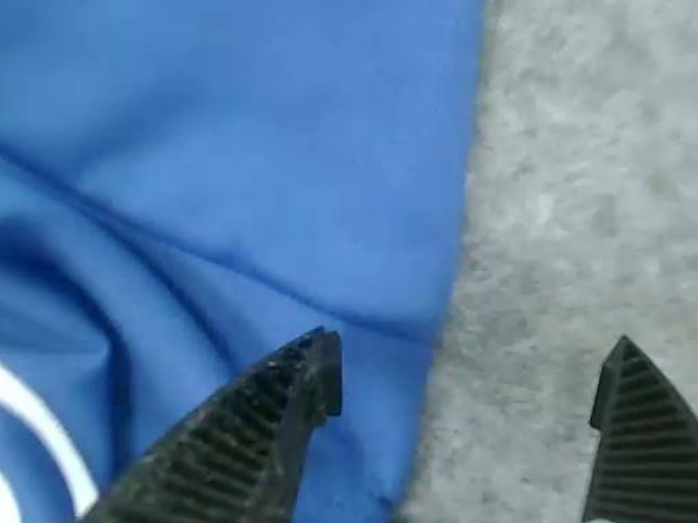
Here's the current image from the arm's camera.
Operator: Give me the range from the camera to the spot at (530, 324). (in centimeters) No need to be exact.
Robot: Roughly 14 cm
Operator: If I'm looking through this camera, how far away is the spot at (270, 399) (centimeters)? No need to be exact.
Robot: Roughly 11 cm
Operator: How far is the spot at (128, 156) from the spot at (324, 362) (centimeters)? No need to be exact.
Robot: Roughly 6 cm
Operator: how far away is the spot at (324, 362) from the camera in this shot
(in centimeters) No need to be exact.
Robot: Roughly 12 cm
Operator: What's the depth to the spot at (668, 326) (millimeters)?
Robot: Roughly 137 mm
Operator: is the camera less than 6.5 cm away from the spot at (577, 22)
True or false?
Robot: False
